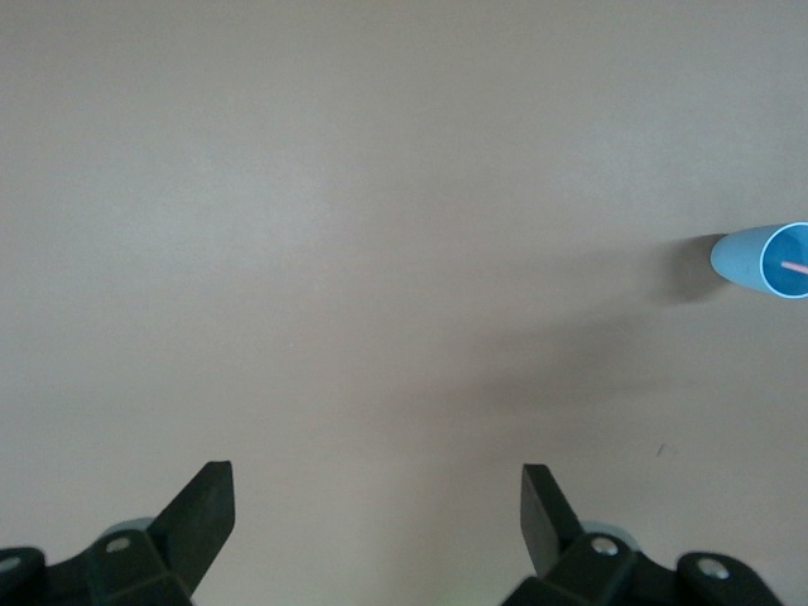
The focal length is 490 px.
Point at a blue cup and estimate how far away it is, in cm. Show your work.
Pixel: (760, 260)
Opposite edges: (758, 227), (758, 289)
Span in pixels = 289 − 227 = 62 px
Real span ≈ 6.8 cm
Distance from the camera = focal length × real span ÷ span in pixels = 490 × 6.8 ÷ 62 = 53.7 cm
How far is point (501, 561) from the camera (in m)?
0.658
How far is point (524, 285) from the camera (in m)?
0.600
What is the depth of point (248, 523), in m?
0.650
